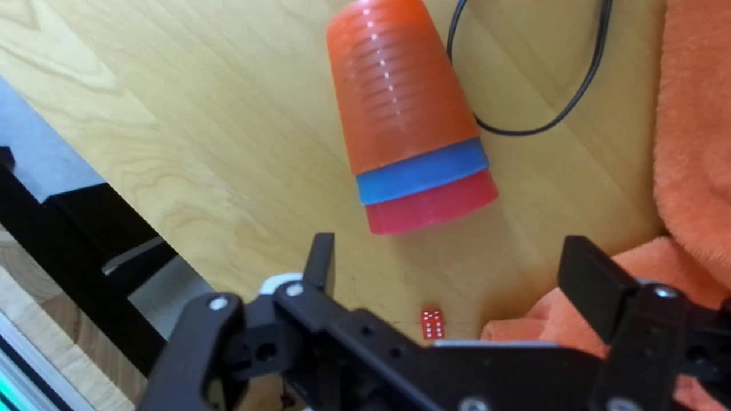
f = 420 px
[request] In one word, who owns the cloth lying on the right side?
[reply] Unknown
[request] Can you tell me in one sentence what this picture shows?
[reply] A black gripper is over a light wooden table holding a stack of orange, blue and red plastic cups, a small red die, a black cable and an orange cloth.
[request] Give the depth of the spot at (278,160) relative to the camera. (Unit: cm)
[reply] 29.0 cm.
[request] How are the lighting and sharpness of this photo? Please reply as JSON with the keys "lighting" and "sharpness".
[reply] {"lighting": "bright enough to see clearly", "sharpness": "slightly soft"}
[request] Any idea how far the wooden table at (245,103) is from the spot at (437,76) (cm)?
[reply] 13.8 cm.
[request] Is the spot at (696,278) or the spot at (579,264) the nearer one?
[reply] The spot at (579,264).
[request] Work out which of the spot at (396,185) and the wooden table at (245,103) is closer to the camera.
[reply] The spot at (396,185).
